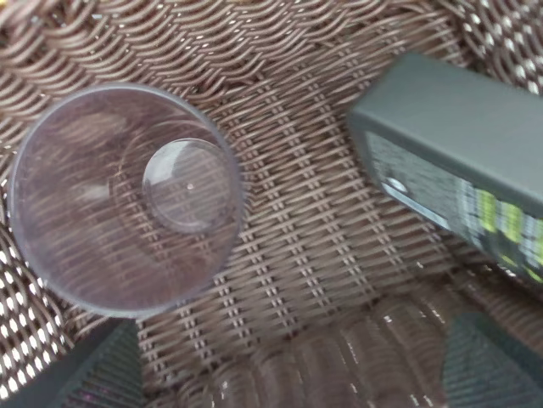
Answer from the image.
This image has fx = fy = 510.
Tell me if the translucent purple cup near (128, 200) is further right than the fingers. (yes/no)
No.

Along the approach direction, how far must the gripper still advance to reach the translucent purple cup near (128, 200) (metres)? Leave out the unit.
0.124

